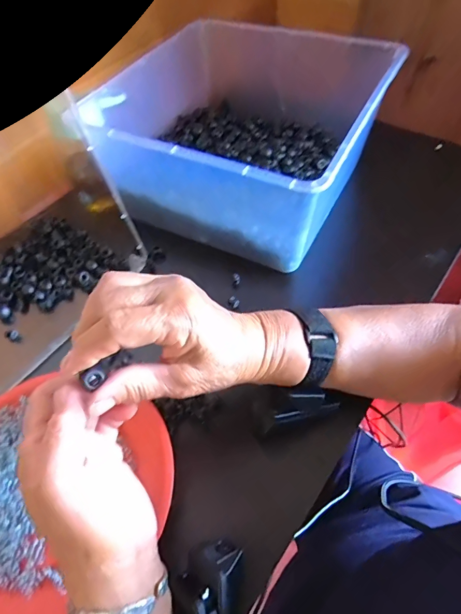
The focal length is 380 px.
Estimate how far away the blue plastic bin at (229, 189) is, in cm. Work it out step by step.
Edge pixels: (79, 101), (340, 194)
Physical span ~ 35.2 cm
Span in pixels = sqrt((340 - 79)**2 + (194 - 101)**2) = 277 px
Distance from the camera = focal length * physical span / span in pixels = 380 * 35.2 / 277 = 48.3 cm
